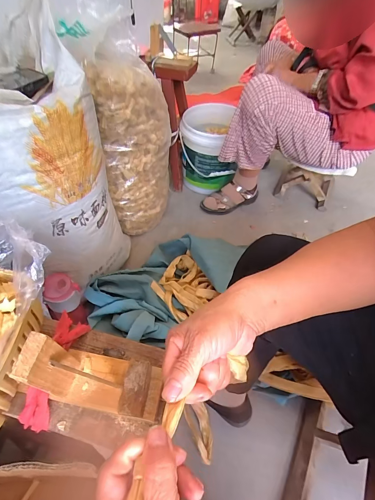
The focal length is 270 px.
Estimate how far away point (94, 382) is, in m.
0.259
